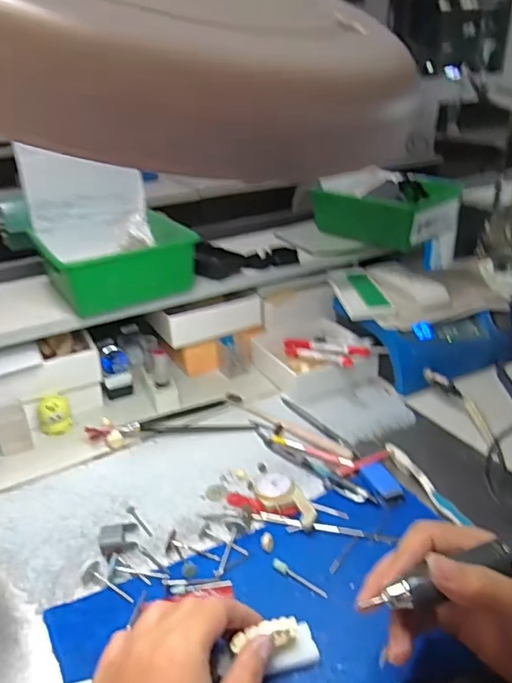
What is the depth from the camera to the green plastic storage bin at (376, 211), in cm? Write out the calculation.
Opposite edges: (311, 202), (457, 219)
Actual size across the view ≈ 21.4 cm
Apparent size = √((457 − 311)² + (219 − 202)²) = 147 px
Focal length ≈ 520 px
Depth = focal length × actual size ÷ apparent size = 520 × 21.4 ÷ 147 = 75.7 cm
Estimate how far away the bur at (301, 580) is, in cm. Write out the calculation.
Opposite edges: (272, 561), (327, 598)
Actual size across the view ≈ 5.2 cm
Apparent size = √((327 − 272)² + (598 − 561)²) = 66 px
Depth = focal length × actual size ÷ apparent size = 520 × 5.2 ÷ 66 = 41.0 cm
